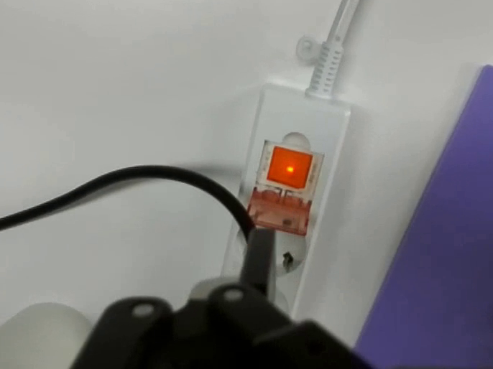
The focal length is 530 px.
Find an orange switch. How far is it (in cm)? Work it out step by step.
Location: (290, 162)
Opposite edges: (270, 162), (309, 172)
Span in the image = √((309 − 270)² + (172 − 162)²) = 40 px
Actual span ≈ 2.2 cm
Distance = focal length × actual span / span in the image = 530 × 2.2 / 40 = 29.1 cm
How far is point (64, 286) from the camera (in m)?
0.353
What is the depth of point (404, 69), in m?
0.307
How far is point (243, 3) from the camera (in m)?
0.295
